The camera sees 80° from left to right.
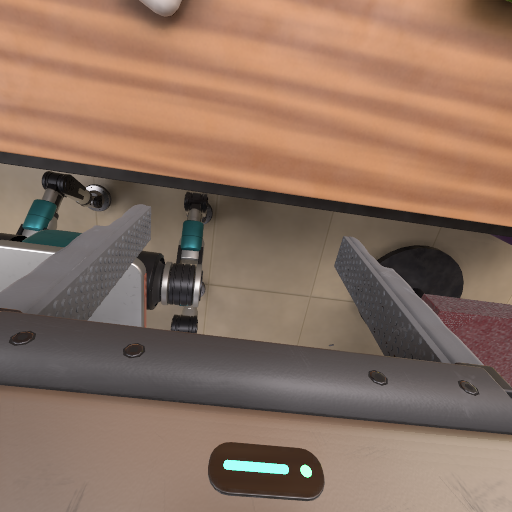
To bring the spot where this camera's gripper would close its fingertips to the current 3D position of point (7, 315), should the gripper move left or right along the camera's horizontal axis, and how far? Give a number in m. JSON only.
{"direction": "left", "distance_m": 0.053}

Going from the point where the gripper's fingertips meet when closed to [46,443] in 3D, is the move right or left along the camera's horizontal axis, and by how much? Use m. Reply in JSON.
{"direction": "left", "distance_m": 0.027}

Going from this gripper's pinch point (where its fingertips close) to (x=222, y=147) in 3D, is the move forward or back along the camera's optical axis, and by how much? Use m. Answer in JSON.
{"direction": "forward", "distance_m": 0.166}

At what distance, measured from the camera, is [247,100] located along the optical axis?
1.157 feet

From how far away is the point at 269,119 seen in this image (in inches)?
14.24

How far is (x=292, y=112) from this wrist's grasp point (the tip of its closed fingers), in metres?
0.22

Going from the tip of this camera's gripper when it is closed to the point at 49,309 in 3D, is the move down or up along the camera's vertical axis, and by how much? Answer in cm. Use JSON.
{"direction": "down", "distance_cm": 3.0}

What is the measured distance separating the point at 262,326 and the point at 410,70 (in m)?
1.20

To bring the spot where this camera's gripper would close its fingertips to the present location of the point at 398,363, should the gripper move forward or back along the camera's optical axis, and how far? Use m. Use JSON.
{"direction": "back", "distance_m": 0.127}

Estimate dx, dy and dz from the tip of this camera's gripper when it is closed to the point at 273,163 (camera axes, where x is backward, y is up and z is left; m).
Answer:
(-0.175, 0.104, -0.028)

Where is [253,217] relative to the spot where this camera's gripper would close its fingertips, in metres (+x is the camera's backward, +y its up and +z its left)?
(-0.977, 0.138, 0.004)

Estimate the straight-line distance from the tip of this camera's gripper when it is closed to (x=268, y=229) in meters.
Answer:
1.00

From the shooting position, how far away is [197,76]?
0.34m

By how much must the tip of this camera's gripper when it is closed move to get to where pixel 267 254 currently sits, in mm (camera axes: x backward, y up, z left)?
(-1046, -6, -53)

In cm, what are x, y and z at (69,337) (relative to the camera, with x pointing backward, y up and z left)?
(-7.0, -1.9, 4.3)

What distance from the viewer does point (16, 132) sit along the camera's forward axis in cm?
36.2

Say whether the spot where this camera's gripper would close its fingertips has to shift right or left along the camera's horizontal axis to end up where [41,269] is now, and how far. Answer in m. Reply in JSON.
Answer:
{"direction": "left", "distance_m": 0.072}

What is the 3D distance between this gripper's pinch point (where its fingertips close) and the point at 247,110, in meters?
0.22

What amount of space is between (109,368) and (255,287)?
1261 millimetres

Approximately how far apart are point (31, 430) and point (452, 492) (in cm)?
7.1
